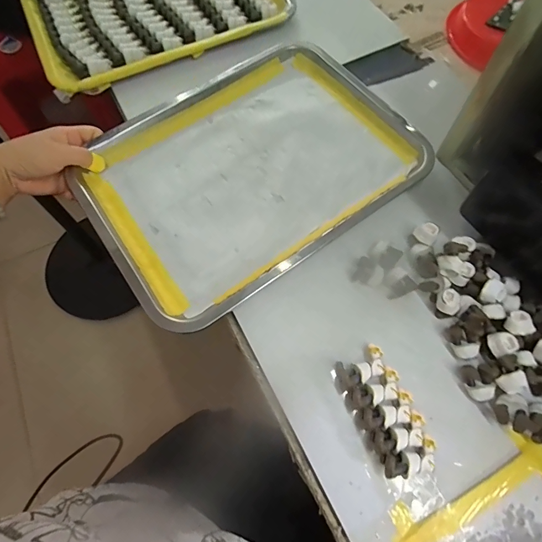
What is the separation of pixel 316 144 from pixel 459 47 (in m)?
0.295

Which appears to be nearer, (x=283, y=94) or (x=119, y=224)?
(x=119, y=224)

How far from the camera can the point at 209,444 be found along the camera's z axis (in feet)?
1.671

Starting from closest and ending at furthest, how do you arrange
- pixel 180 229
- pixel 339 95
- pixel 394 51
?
1. pixel 180 229
2. pixel 339 95
3. pixel 394 51

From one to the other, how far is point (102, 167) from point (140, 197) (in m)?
0.066

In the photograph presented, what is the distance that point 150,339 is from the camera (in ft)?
3.518

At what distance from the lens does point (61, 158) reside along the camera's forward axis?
393mm

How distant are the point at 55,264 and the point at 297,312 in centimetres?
127.0

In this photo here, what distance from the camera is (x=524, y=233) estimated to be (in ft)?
1.168

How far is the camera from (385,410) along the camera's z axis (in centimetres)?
29.4

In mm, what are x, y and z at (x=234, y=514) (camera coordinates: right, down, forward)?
(-48, 322, 477)

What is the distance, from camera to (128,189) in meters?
0.408

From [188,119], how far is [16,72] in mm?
1071

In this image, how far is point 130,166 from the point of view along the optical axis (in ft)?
1.381

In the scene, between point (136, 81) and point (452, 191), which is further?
point (136, 81)

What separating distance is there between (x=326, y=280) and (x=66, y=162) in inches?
12.26

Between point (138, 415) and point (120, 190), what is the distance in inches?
32.96

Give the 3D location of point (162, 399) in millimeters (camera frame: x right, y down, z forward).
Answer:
(-325, 382, 1075)

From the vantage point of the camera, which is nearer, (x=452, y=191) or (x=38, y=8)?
(x=452, y=191)

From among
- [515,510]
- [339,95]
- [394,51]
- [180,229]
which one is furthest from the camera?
[394,51]

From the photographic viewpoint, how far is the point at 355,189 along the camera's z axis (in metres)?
0.401

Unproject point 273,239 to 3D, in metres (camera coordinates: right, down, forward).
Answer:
(0.003, -0.033, 0.374)

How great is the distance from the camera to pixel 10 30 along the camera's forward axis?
3.320ft
